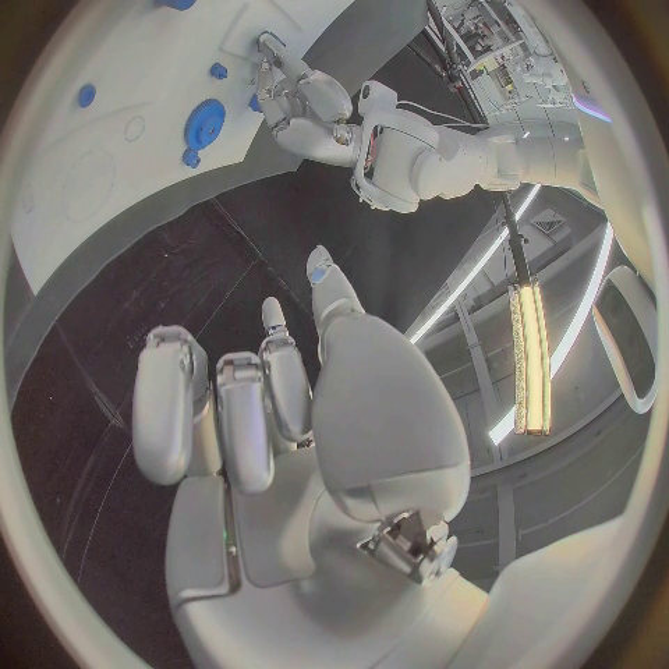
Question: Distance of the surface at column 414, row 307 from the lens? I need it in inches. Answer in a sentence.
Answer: The range from the camera to the surface at column 414, row 307 is 51.4 inches.

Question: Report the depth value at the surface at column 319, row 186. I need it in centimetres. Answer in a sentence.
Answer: The depth of the surface at column 319, row 186 is 83.7 centimetres.

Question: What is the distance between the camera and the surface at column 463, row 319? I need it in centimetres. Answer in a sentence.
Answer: Seen from the camera, the surface at column 463, row 319 lies at a depth of 224.3 centimetres.

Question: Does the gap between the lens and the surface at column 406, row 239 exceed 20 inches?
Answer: yep

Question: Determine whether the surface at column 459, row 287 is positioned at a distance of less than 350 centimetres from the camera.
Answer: yep

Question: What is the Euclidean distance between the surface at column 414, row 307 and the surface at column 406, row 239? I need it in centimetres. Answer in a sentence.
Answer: Measured in 3D, the distance from the surface at column 414, row 307 to the surface at column 406, row 239 is 42.9 centimetres.

